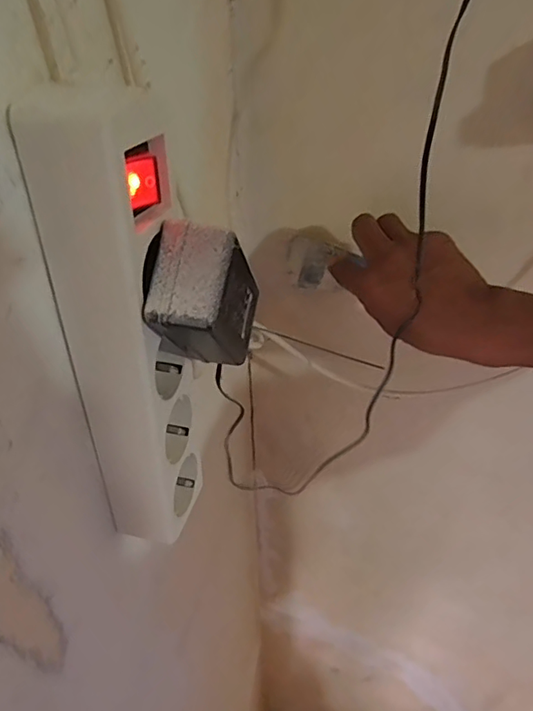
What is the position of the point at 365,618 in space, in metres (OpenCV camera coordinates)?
(0.172, 0.456, 0.826)

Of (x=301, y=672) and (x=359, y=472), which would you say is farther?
(x=301, y=672)

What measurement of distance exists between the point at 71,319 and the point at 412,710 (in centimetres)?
118.6

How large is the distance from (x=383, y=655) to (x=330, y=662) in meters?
0.119

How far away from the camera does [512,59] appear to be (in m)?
0.382

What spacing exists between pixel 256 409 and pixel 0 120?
469 mm

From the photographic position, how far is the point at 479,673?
876mm

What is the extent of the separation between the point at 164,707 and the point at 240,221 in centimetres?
44.6

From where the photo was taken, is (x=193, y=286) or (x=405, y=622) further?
(x=405, y=622)

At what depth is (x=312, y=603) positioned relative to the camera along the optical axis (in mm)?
836

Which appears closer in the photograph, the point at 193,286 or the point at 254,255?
the point at 193,286

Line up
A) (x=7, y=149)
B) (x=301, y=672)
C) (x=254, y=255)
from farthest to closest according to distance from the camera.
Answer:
(x=301, y=672), (x=254, y=255), (x=7, y=149)

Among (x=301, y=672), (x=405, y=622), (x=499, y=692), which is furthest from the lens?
(x=301, y=672)

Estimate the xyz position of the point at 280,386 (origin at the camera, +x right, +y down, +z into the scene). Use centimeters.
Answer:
(1.7, 3.8, 59.6)

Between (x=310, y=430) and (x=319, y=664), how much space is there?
650mm

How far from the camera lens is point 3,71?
18.0 centimetres

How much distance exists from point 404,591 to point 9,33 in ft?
2.694

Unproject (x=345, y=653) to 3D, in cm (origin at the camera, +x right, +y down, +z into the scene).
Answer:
(15.4, 57.8, 91.7)

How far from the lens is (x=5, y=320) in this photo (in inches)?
7.36

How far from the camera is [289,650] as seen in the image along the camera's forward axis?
0.974 m

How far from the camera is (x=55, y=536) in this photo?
23.5 cm

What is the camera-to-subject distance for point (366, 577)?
2.532 feet

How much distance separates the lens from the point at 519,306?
1.140 feet
